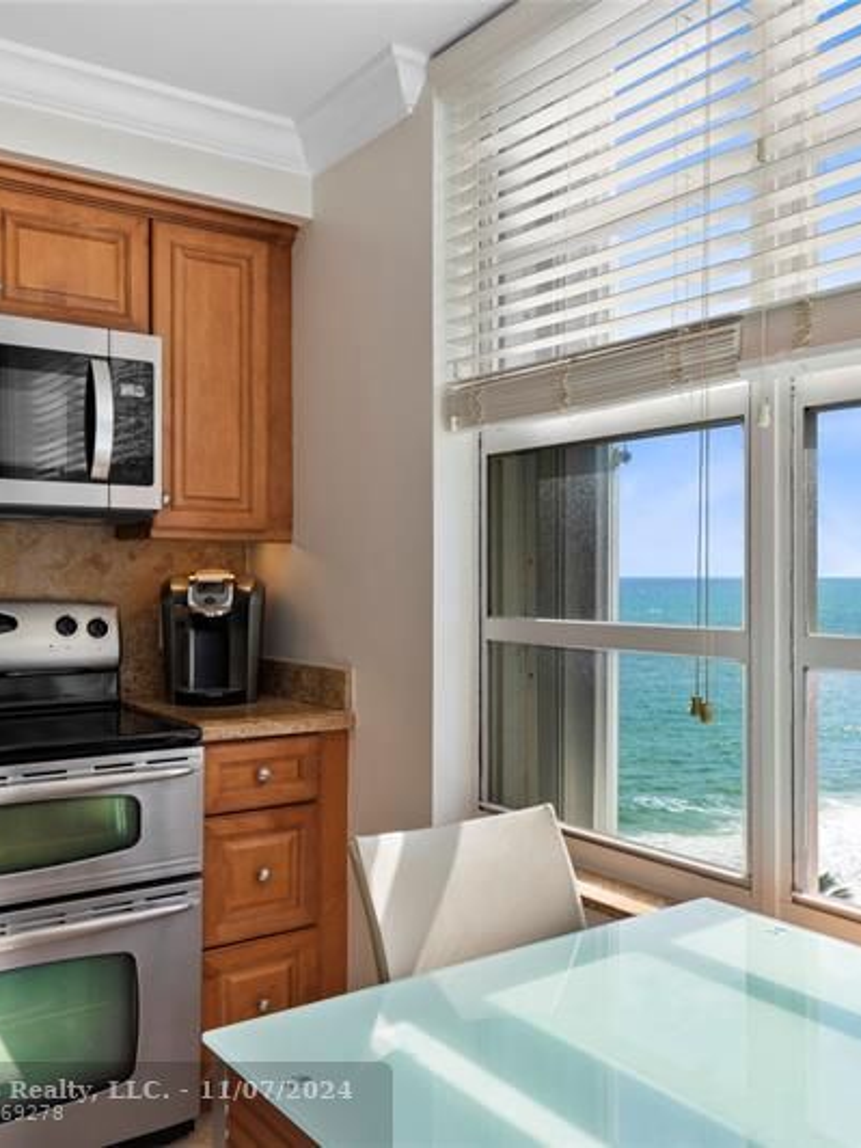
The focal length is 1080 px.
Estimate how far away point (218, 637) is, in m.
2.779
